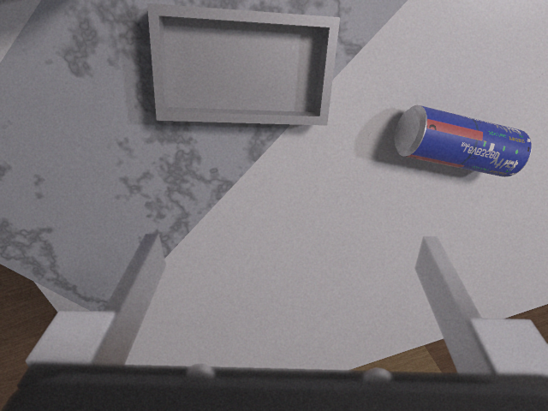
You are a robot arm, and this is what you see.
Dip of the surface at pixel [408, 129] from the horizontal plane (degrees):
90
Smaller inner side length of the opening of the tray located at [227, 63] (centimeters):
8
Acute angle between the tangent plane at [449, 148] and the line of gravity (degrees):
79
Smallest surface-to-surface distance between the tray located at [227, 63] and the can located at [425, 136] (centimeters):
9
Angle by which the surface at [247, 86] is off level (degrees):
0
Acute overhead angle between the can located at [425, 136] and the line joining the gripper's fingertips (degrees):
14
